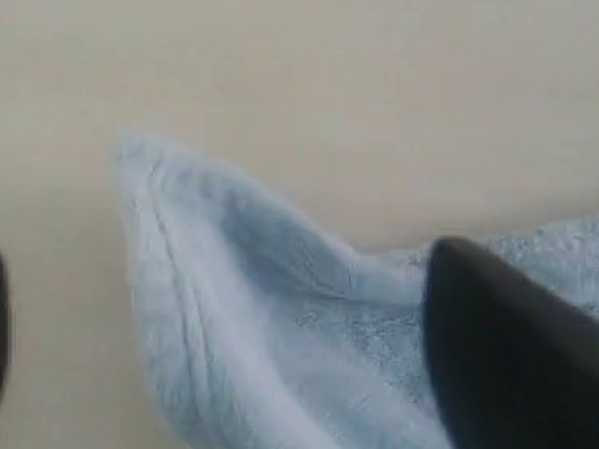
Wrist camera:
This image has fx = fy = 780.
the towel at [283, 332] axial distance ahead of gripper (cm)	15.3
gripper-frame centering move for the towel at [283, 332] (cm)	right: 2.5, down: 10.8
